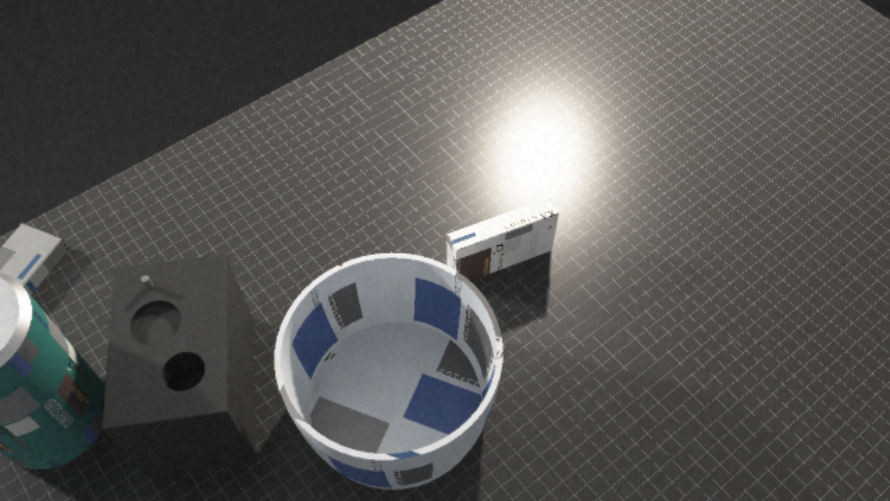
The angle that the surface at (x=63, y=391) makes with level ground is 90°.
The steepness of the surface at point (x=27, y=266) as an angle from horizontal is 1°.
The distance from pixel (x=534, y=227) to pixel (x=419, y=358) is 4.4 inches.
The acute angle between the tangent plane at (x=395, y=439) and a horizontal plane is 0°.
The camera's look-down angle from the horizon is 57°.
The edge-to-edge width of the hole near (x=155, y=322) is 1.1 inches.
